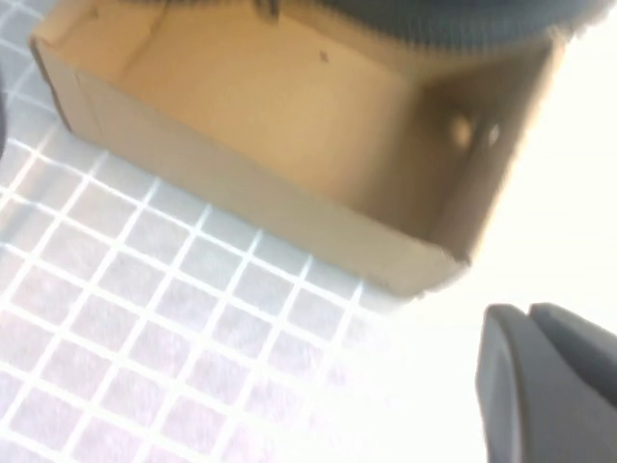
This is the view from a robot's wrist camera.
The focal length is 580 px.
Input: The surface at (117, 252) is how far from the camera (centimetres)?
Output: approximately 46.2 cm
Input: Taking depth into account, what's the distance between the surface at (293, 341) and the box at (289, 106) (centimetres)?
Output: approximately 20.9 cm
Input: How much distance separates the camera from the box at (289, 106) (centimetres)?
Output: approximately 51.9 cm
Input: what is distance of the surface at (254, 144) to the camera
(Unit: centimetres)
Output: approximately 50.4 cm
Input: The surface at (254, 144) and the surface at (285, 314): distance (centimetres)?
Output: approximately 15.1 cm
